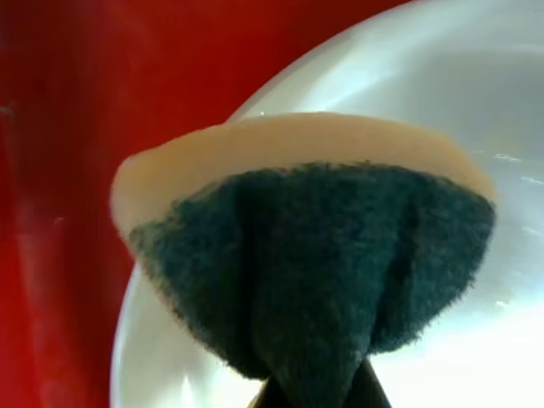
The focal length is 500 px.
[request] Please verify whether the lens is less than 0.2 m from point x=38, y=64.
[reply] Yes
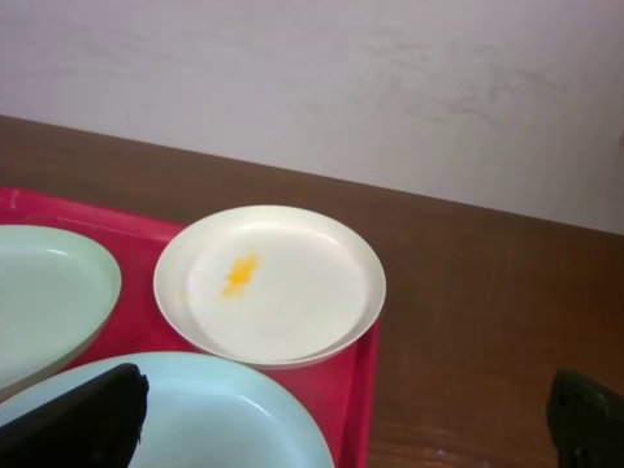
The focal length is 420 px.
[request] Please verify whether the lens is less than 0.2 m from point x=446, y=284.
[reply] No
